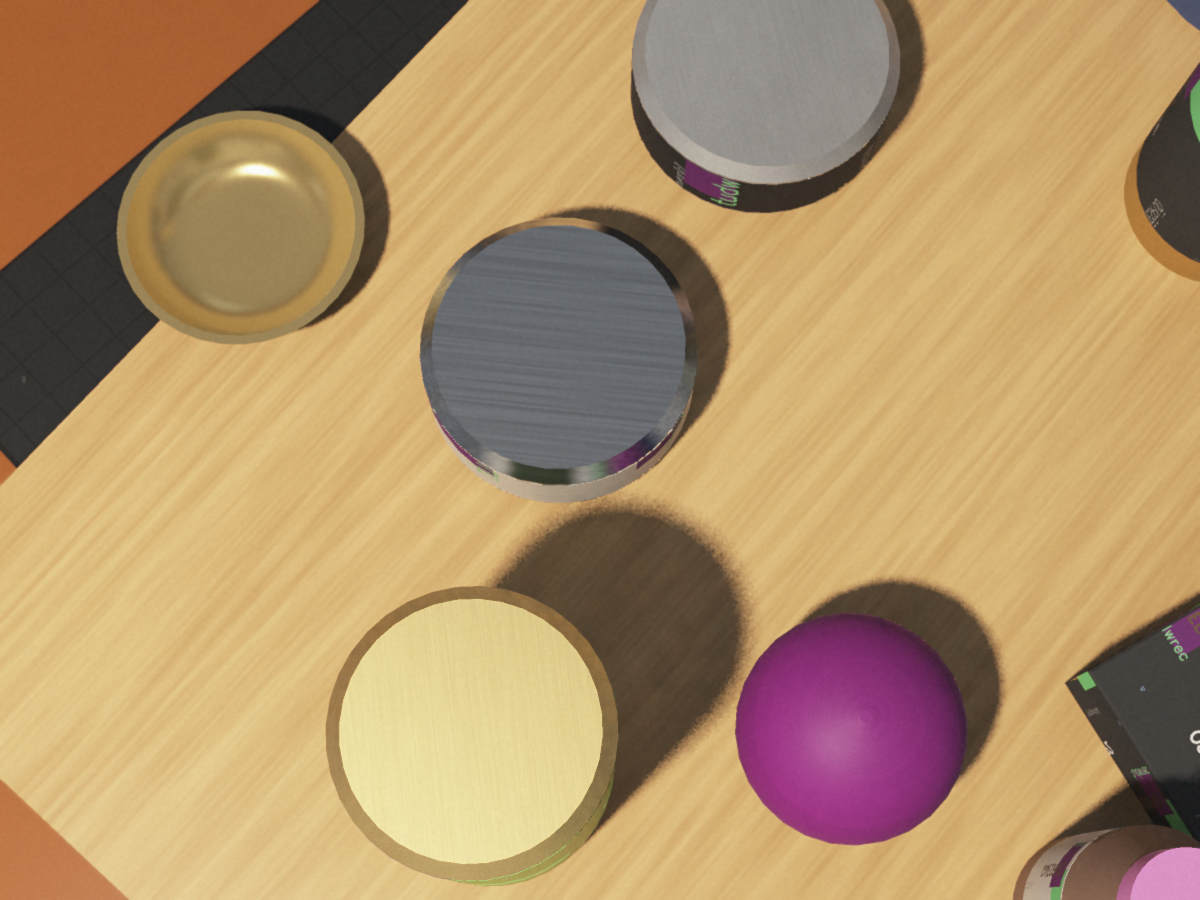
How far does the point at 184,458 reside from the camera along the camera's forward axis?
0.612m

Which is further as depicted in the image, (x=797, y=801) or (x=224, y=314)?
(x=224, y=314)

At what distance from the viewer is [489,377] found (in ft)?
1.911

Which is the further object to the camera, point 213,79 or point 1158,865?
point 213,79

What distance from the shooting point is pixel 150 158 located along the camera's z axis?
2.020ft

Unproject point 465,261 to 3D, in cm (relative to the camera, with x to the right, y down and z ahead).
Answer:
(-4.1, -5.8, 59.2)

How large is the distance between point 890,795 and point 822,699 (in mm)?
32

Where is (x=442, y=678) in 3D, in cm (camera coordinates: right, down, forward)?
(-4.0, 5.8, 48.6)

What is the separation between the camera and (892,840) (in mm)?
585

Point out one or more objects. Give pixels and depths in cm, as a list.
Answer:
- can (474, 736): 48.3 cm
- ball (851, 729): 52.7 cm

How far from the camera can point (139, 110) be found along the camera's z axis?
4.595 ft

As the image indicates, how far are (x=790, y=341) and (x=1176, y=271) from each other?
0.419ft

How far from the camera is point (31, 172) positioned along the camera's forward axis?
4.557ft

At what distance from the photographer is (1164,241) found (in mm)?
615

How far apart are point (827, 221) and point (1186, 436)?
0.134 meters

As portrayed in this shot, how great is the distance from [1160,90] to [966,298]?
99 mm

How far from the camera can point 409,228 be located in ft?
2.069

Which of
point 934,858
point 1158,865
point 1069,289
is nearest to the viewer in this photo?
point 1158,865
